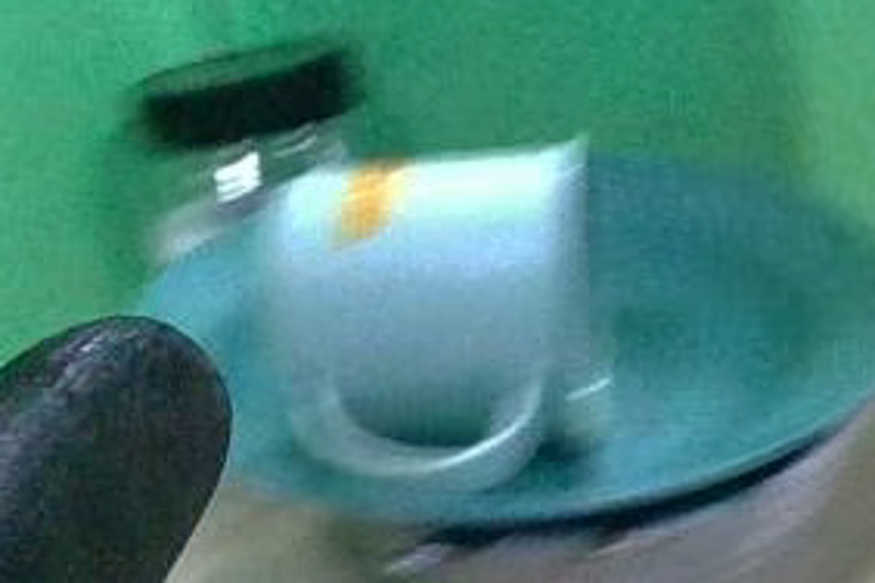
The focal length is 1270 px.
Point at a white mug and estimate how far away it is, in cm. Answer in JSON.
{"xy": [439, 348], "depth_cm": 29.3}
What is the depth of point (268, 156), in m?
0.471
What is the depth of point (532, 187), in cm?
30.6
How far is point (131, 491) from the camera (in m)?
0.085
